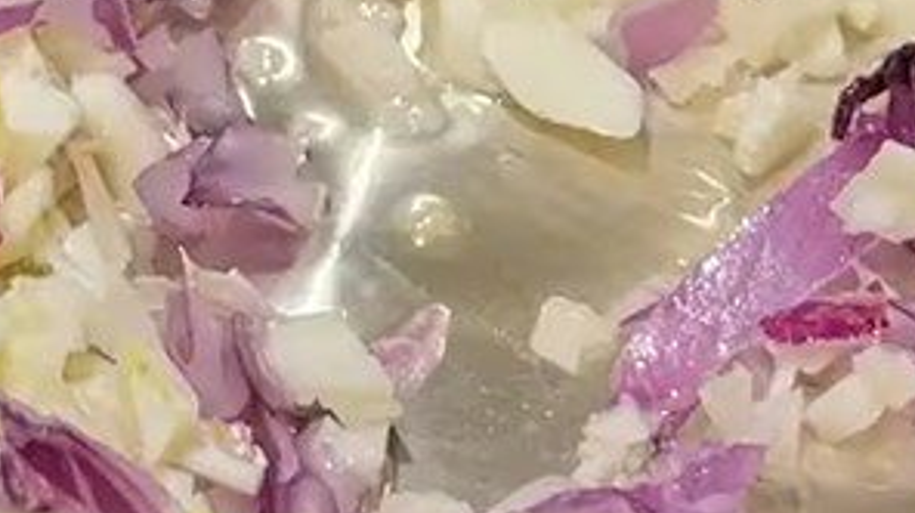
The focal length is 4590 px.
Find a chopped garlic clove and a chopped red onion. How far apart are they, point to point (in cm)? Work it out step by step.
Chopped garlic clove: pixel (910, 193), depth ≈ 37.4 cm
Chopped red onion: pixel (743, 285), depth ≈ 37.2 cm
Offset across the image ≈ 1.6 cm
Depth offset = 37.4 − 37.2 = 0.2 cm
Straight-line distance = √(offset across the image² + depth offset²) = √(1.6² + 0.2²) = 1.6 cm
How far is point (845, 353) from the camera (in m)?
0.365
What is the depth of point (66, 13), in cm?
38.8
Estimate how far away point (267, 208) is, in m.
0.381
